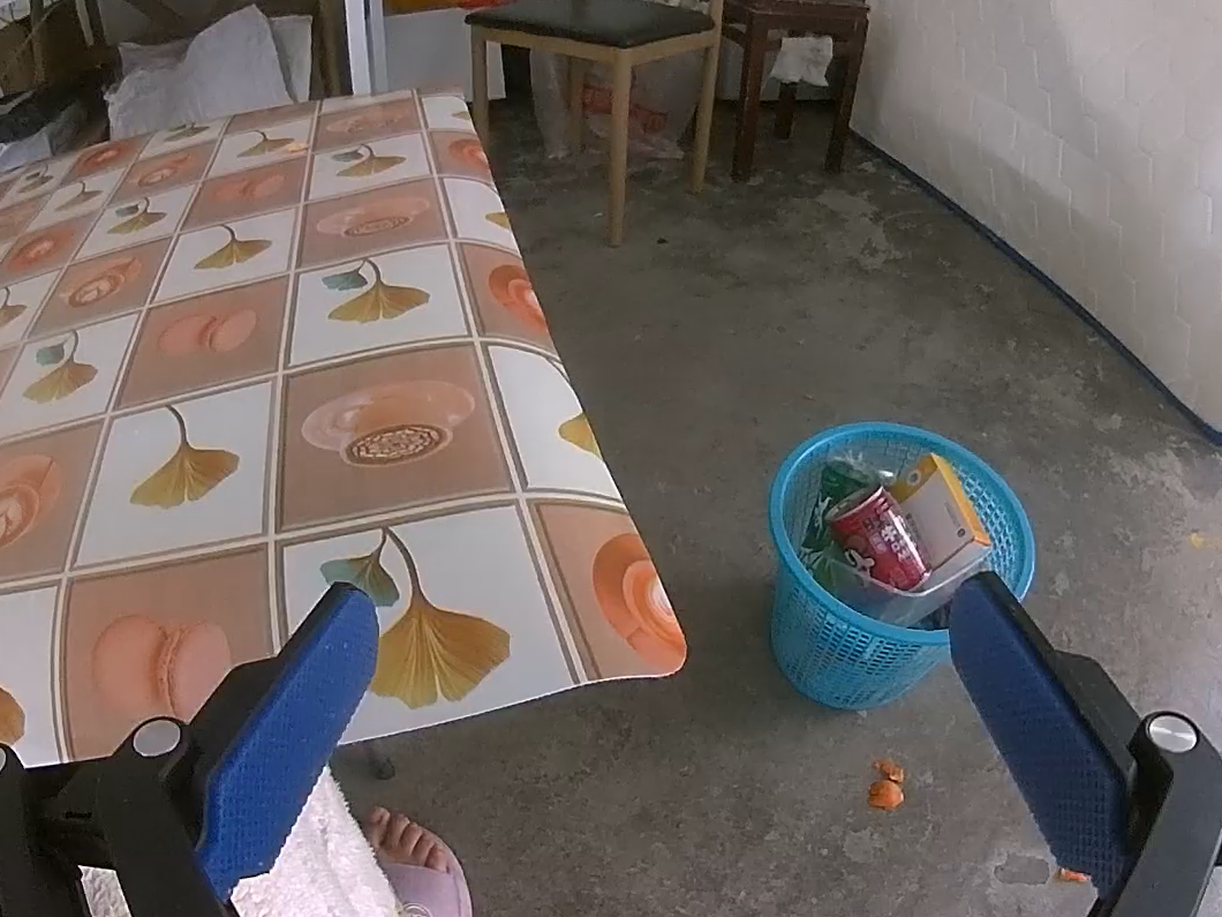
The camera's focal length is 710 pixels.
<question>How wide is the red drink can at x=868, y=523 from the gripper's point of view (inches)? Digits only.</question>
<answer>2.3</answer>
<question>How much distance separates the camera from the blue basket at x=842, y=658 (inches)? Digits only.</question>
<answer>22.6</answer>
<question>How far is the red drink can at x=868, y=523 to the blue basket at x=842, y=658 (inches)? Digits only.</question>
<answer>4.9</answer>
